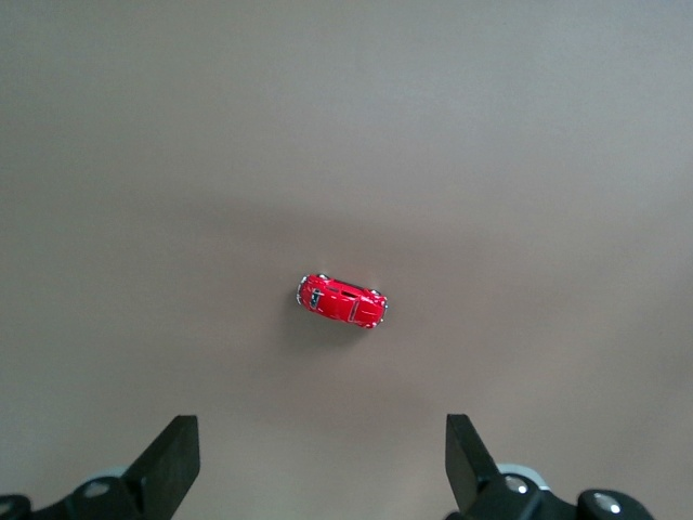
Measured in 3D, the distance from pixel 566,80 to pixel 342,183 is 0.27 m.
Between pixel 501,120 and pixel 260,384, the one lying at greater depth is pixel 260,384.
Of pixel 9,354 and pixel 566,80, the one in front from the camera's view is pixel 566,80.
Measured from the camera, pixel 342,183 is 0.50 m away.
